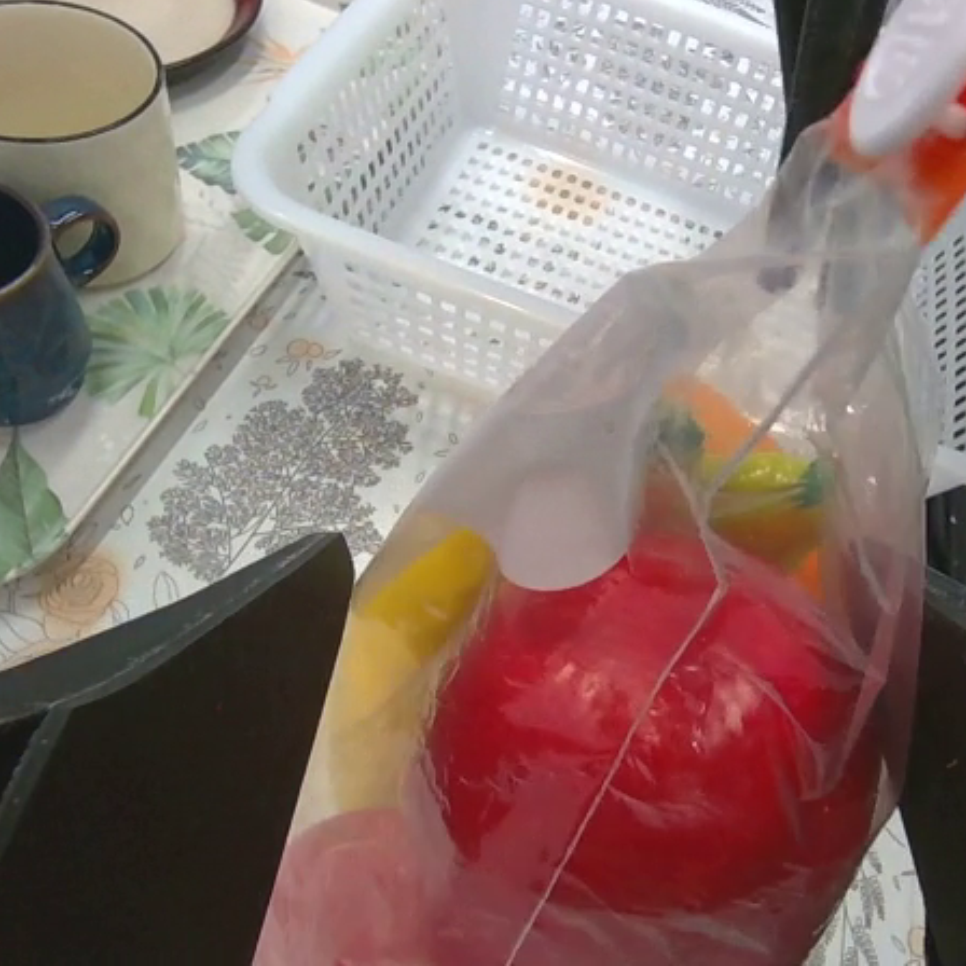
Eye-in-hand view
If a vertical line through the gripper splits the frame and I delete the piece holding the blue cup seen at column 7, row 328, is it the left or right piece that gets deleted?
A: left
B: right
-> A
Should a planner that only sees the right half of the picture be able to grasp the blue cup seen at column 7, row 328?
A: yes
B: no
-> B
